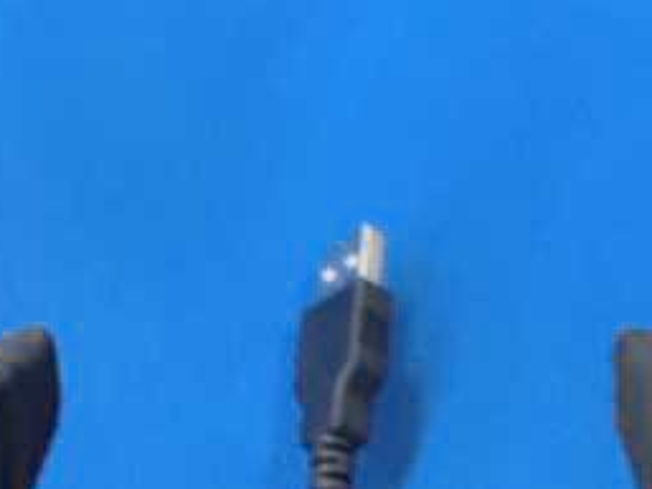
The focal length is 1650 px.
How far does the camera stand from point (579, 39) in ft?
1.07

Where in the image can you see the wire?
(338,411)

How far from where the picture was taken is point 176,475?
259 millimetres

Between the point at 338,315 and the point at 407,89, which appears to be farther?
the point at 407,89

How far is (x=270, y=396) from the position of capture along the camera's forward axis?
0.27 meters

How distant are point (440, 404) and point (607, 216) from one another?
53 mm

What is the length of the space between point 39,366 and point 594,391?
150 mm

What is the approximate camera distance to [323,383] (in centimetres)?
25.5

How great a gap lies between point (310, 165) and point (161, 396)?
0.06 m

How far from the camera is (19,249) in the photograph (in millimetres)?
281

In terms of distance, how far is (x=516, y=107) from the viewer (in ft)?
1.03

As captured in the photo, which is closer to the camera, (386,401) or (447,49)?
(386,401)

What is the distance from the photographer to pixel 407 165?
0.30 meters

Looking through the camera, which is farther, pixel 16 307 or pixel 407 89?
pixel 407 89

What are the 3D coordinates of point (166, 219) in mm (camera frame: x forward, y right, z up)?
(289, -28, 4)

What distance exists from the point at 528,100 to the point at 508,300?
4.7cm

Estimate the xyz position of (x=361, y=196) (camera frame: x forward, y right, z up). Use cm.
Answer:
(29.6, 0.6, 0.9)

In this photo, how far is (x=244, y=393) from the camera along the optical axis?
0.27 meters
